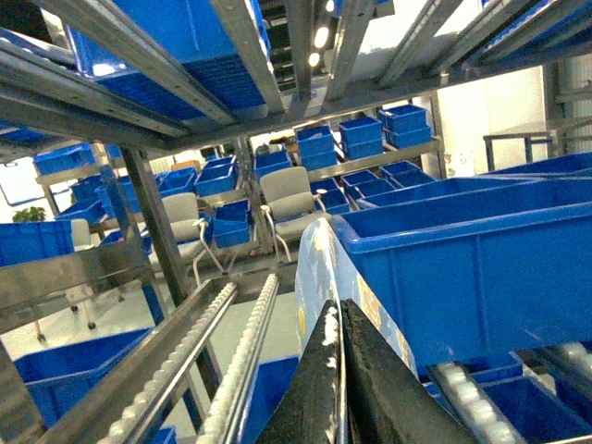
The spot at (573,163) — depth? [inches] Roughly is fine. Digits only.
45
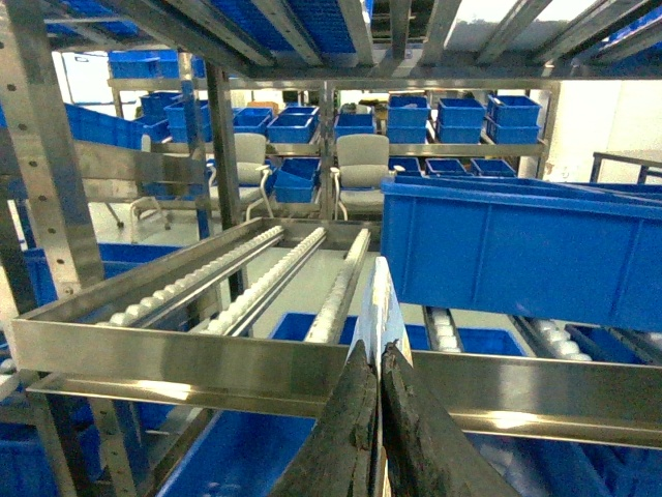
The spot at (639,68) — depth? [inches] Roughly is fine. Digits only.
43
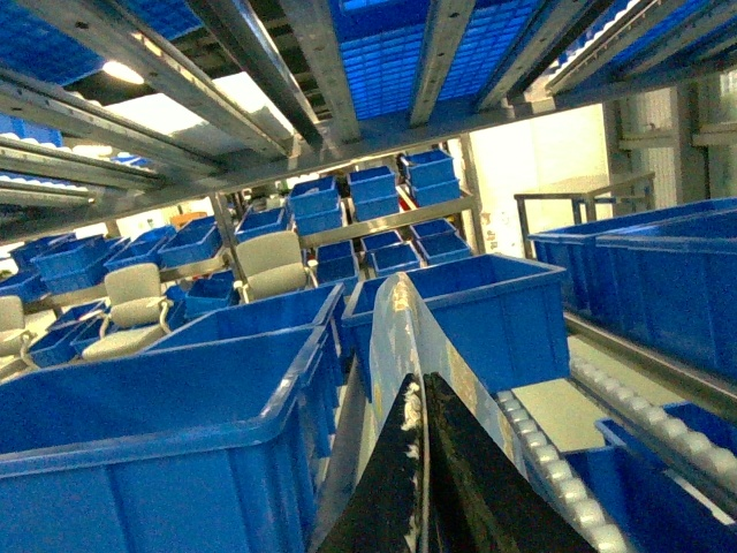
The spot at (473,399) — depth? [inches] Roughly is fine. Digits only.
6
